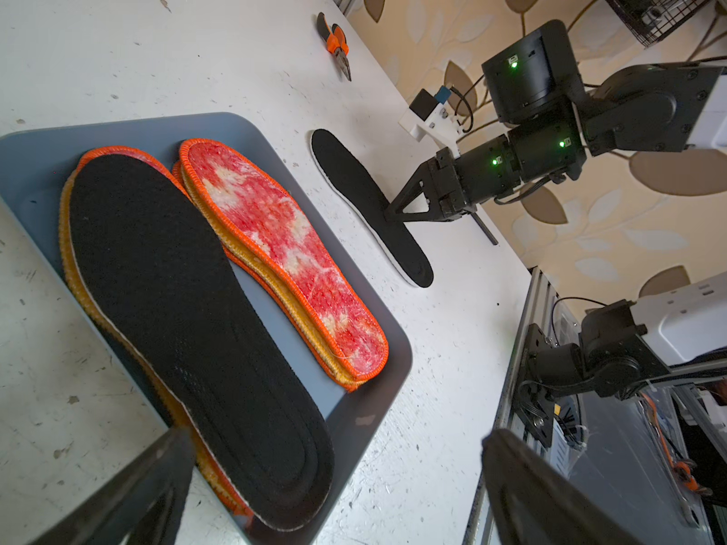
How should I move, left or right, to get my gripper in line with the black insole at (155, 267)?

left

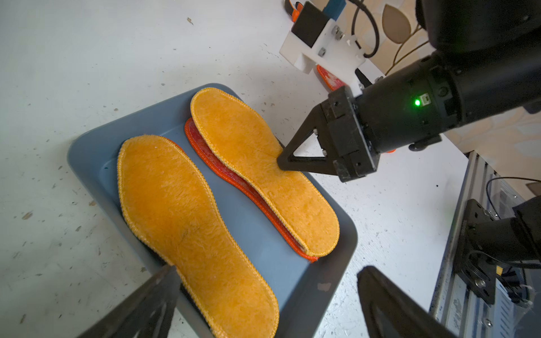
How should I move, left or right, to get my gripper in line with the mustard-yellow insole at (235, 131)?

left

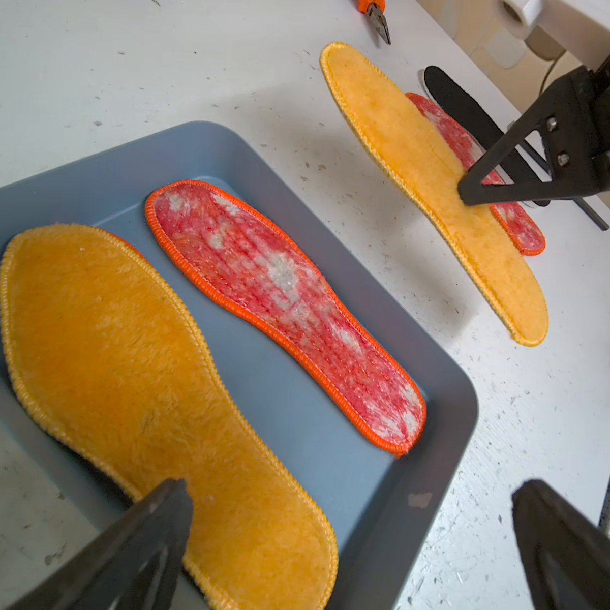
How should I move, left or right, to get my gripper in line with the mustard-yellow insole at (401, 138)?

right

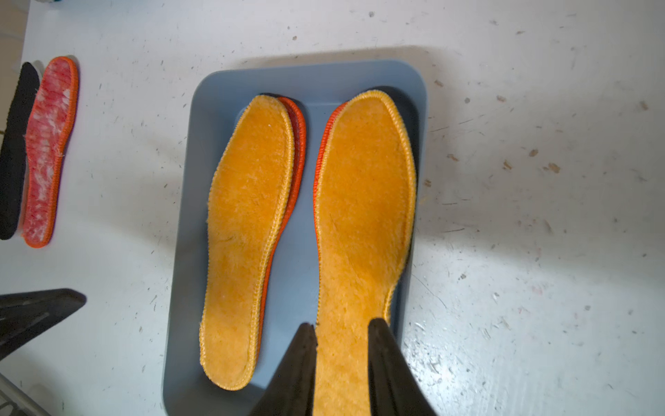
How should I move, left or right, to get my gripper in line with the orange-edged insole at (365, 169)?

right

